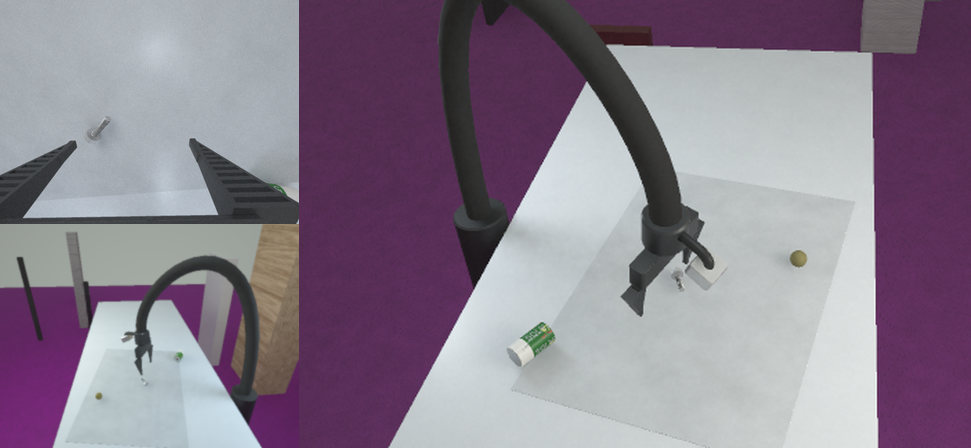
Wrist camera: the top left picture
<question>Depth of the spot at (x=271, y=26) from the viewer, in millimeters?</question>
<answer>106 millimeters.</answer>
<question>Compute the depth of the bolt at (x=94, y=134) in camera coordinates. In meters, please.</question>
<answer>0.17 meters.</answer>
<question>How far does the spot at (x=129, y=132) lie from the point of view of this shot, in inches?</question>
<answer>7 inches.</answer>
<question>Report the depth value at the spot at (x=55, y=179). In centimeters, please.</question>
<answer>25 centimeters.</answer>
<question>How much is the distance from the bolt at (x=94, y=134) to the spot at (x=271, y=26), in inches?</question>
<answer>8 inches.</answer>
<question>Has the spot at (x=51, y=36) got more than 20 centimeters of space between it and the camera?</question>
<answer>No.</answer>
